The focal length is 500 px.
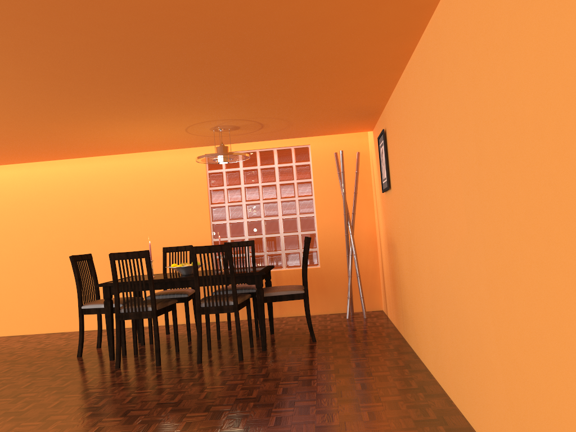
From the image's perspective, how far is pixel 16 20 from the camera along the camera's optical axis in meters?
1.86

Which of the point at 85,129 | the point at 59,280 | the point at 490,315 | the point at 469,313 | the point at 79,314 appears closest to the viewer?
the point at 490,315

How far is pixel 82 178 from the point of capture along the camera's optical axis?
520cm

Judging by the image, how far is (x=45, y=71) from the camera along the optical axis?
7.91ft

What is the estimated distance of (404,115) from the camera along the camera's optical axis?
2.94 meters

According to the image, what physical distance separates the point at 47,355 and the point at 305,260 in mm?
2251

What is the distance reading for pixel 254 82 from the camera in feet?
9.38

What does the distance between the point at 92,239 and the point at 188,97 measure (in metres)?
2.75

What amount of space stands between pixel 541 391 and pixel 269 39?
1727 millimetres

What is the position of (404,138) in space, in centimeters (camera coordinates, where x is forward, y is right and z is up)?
(302, 70, 47)

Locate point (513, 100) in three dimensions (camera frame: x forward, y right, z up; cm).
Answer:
(135, 61, 31)

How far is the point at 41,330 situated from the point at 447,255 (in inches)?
179

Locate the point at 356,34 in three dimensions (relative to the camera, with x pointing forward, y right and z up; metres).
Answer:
(2.25, 0.31, 0.82)

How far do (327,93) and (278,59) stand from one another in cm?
76

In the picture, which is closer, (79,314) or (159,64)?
(159,64)

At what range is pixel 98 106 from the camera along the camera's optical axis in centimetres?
308

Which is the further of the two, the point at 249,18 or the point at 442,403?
the point at 442,403

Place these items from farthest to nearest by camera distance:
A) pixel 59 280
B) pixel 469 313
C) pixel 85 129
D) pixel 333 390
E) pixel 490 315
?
pixel 59 280, pixel 85 129, pixel 333 390, pixel 469 313, pixel 490 315

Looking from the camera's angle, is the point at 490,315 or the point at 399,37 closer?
the point at 490,315

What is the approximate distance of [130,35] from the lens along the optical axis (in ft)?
6.80

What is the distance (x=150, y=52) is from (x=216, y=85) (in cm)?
61

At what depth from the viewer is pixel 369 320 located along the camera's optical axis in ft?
14.6

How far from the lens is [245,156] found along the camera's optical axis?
3.92 m
